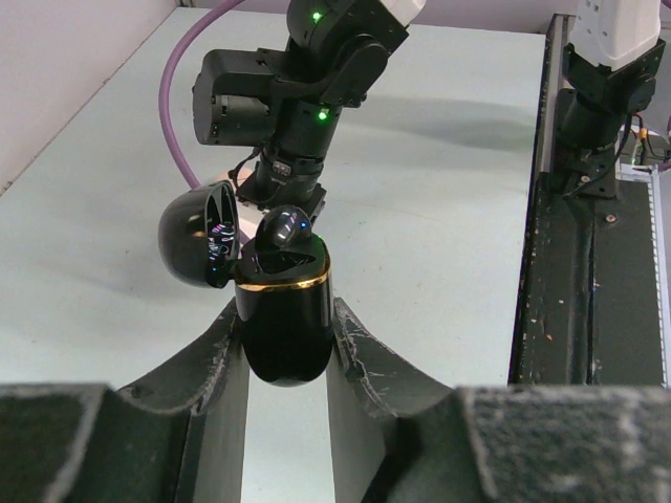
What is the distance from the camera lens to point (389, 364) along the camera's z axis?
0.306ft

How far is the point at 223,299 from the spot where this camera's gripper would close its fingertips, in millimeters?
373

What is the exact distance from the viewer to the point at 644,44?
0.463 m

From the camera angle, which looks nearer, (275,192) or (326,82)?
(326,82)

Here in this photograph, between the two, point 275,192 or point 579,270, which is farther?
point 579,270

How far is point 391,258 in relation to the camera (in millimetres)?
527

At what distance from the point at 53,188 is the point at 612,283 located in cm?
72.0

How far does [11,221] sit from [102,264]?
0.584 feet

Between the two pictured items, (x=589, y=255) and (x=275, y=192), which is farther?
(x=589, y=255)

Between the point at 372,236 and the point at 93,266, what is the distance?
0.346m

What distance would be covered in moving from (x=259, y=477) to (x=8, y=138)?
604 mm

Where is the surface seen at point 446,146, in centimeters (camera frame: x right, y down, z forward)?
(14.9, -14.3, 62.8)

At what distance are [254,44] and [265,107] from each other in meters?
0.531

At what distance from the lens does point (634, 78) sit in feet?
1.605

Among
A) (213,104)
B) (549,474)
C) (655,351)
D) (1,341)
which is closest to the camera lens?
(549,474)

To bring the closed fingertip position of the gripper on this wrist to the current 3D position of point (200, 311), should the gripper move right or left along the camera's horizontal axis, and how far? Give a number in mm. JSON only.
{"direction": "left", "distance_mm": 137}

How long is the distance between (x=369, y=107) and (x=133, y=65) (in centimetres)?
45.3

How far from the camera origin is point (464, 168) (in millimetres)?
604

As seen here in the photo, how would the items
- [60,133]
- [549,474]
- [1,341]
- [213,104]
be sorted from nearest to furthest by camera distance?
[549,474] < [213,104] < [1,341] < [60,133]

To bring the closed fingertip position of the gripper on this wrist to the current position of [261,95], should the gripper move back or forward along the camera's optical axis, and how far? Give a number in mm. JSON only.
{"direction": "forward", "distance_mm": 193}

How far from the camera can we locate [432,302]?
492 mm

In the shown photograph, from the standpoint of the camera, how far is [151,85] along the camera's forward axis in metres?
0.754

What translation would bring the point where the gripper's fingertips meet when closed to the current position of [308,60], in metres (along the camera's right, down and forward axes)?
(-0.006, -0.165, 0.195)

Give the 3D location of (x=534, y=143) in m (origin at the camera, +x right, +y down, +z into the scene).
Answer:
(0.266, -0.146, 0.631)

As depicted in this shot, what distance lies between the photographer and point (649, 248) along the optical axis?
514 mm

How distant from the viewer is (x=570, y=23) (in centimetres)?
77.3

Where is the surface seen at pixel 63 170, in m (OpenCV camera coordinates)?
(-0.409, -0.122, 0.642)
